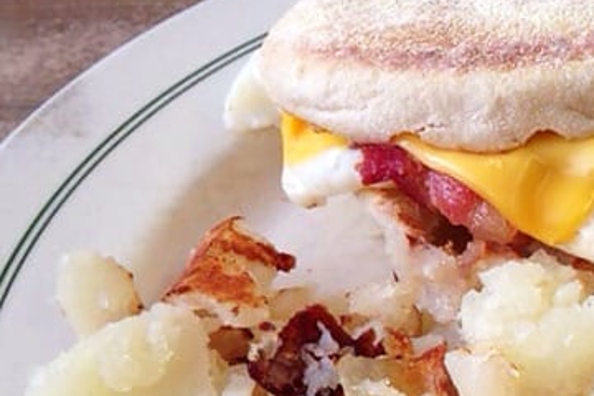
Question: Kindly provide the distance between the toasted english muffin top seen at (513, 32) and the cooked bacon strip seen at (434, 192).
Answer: 0.032 metres

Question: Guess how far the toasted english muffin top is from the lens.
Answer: 0.422 metres

